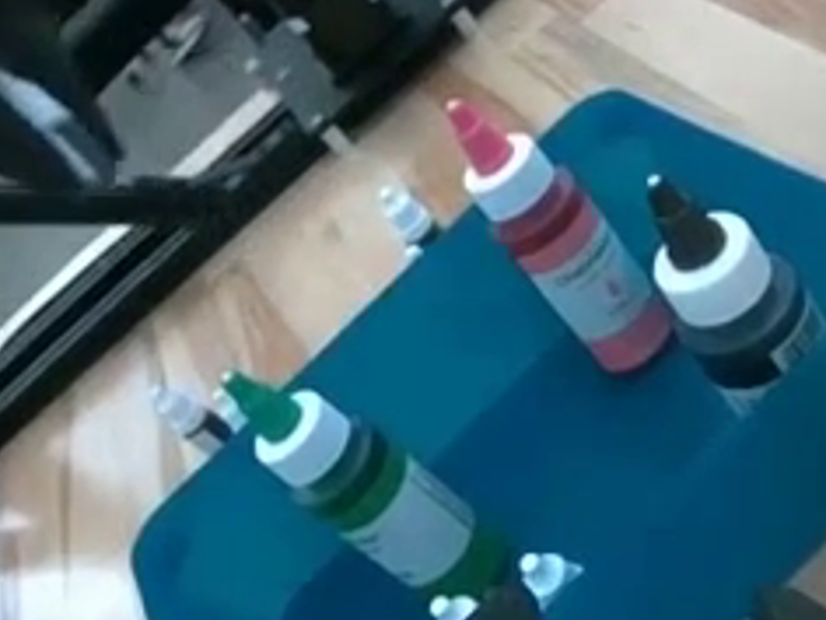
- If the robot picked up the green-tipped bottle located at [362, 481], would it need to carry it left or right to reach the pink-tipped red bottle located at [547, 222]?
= right
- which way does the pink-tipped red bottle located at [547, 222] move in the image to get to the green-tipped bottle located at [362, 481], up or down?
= down
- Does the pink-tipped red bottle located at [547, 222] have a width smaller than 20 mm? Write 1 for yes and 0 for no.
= 0
